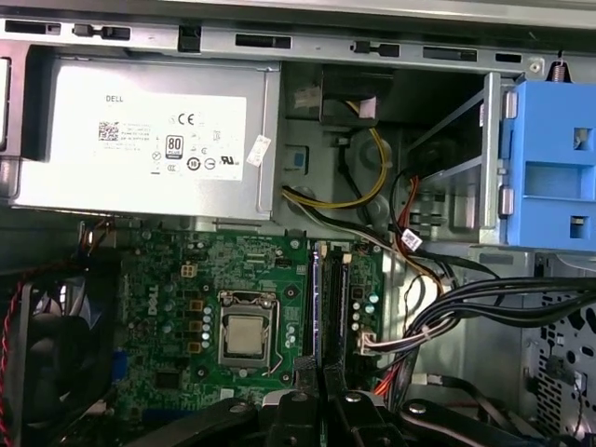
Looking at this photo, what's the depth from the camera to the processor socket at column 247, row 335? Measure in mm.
Depth: 319 millimeters.
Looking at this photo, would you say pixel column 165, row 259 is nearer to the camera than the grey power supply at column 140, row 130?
nope
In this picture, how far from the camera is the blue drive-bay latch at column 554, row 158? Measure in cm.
Its depth is about 18 centimeters.
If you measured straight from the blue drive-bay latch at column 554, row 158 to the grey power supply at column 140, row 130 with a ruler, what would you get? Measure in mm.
It comes to 204 millimeters.
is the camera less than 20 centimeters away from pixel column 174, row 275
nope
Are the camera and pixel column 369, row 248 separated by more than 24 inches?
nope
